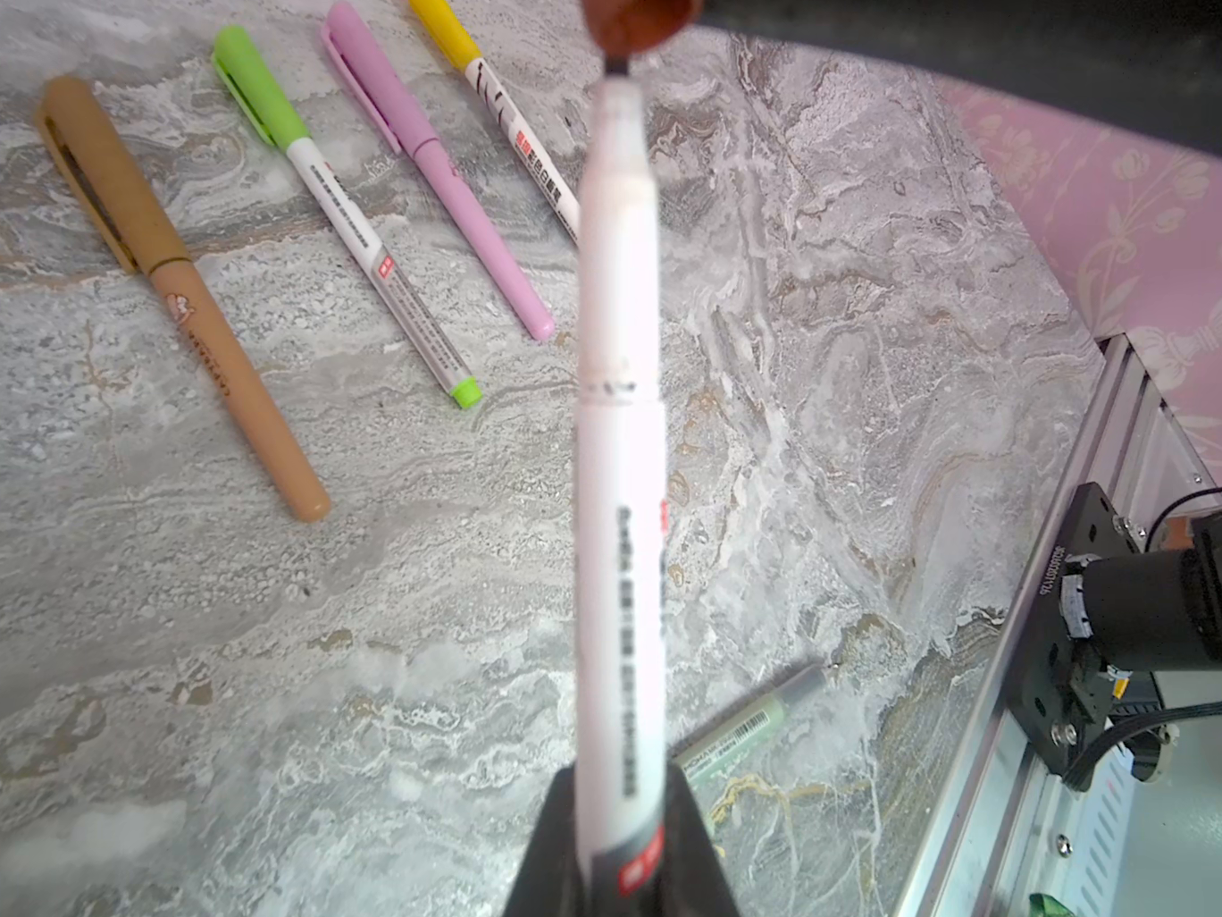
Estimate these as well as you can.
**Under the rule 'ignore the white pen near x=621, y=411 unless it is the farther of it and the brown pen cap near x=79, y=132 from the lens', is the white pen near x=621, y=411 ignored?
a: no
b: yes**
b

**Tap the white pen near x=621, y=411 on its left side, camera view. Does the white pen near x=621, y=411 end up closer or farther, relative to the green-capped pen near x=239, y=65?
a: closer
b: farther**
b

**Reading the scene left to right like a line of text, which comes first, the brown pen cap near x=79, y=132 or the white pen near x=621, y=411?
a: the brown pen cap
b: the white pen**
a

**After a quarter turn clockwise of the image, which of the green-capped pen near x=239, y=65 or the white pen near x=621, y=411 lies closer to the right edge?
a: the white pen
b: the green-capped pen**
b

**If a depth image from this camera shows near things brighter, would the green-capped pen near x=239, y=65 appear darker than the white pen near x=621, y=411?
a: no
b: yes**
b

